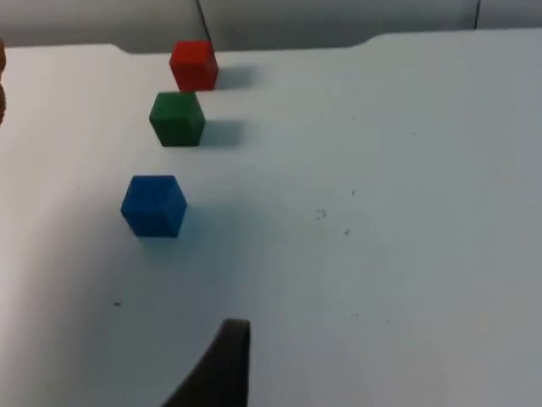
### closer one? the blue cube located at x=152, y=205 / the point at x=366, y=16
The blue cube located at x=152, y=205

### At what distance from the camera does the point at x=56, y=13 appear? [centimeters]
87.2 cm

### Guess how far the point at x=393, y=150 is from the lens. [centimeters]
60.8 cm

